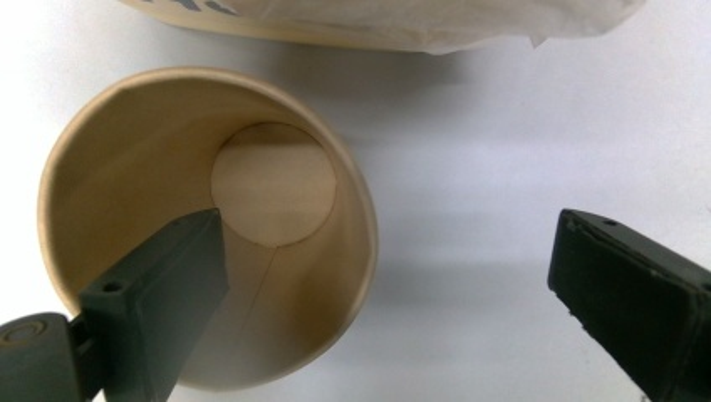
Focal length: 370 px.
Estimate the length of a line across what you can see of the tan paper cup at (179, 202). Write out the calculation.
Real size ≈ 7.2 cm
Opposite edges: (66, 131), (355, 314)
Size in the image = √((355 - 66)² + (314 - 131)²) = 342 px
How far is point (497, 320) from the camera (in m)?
0.171
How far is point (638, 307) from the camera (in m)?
0.069
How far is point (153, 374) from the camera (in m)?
0.062
